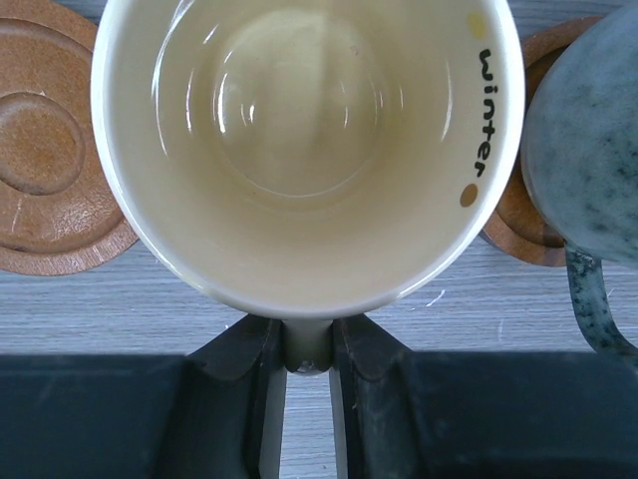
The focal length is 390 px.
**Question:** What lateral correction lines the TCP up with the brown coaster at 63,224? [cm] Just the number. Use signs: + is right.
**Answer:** -10.4

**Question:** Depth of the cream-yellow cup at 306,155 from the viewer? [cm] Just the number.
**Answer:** 14.4

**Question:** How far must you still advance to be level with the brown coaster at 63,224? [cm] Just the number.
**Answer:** 3.0

